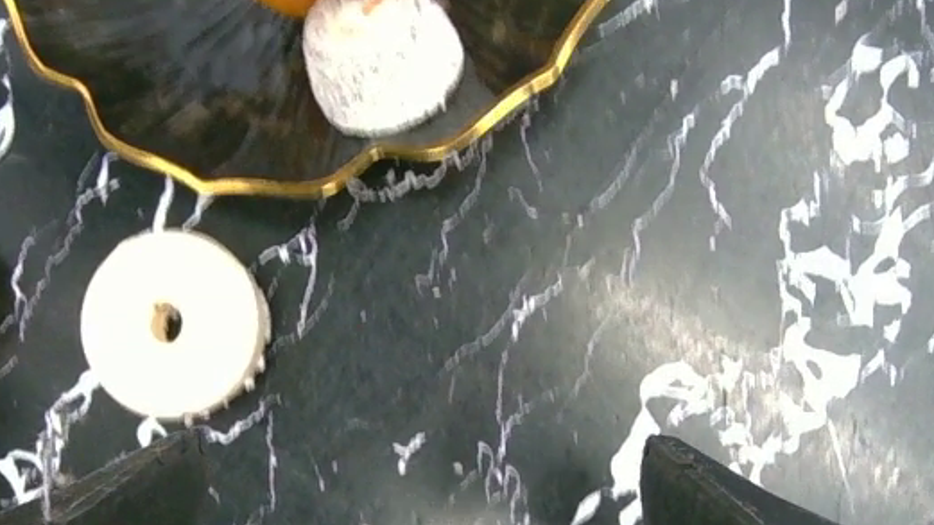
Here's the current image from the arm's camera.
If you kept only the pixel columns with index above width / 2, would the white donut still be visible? no
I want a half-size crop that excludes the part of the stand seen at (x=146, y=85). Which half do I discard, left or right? left
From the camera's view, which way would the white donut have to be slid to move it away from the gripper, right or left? left
